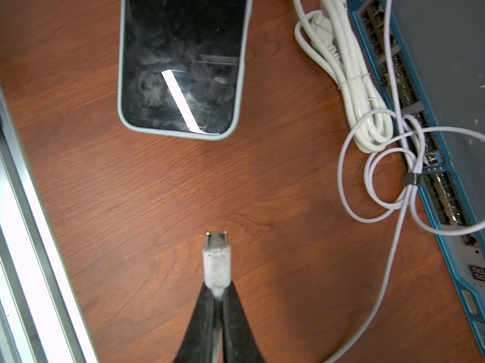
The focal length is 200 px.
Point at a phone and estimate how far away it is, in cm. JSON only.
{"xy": [182, 69], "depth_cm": 11.5}
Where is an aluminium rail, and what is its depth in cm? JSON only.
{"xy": [17, 251], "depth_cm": 19.4}
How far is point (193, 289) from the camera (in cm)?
20.9
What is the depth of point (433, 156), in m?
0.224
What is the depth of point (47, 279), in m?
0.195
